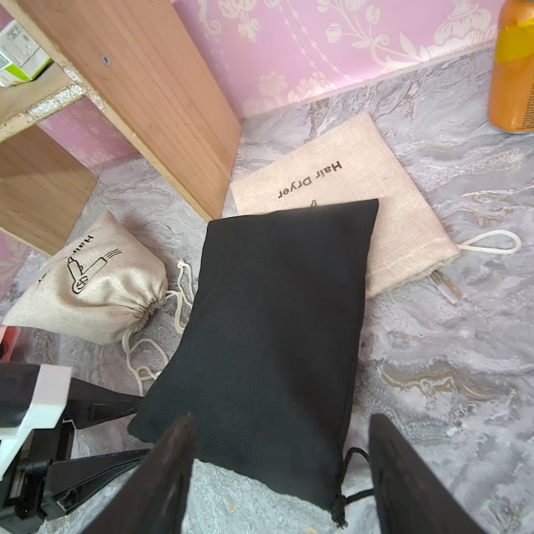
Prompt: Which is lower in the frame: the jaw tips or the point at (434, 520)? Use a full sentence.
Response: The point at (434, 520) is lower in the frame.

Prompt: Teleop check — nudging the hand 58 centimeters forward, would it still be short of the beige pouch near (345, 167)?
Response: No

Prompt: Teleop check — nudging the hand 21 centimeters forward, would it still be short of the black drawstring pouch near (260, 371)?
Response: No

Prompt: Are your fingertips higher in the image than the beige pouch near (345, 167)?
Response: No.

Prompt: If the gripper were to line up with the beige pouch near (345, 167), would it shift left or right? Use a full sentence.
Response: With respect to the fingers, the beige pouch near (345, 167) is located on the right.

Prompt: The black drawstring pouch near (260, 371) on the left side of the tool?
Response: Yes

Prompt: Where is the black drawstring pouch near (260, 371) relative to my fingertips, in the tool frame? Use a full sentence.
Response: It's 1.4 centimeters left, 7.8 centimeters down and 10.1 centimeters forward in the gripper's frame.

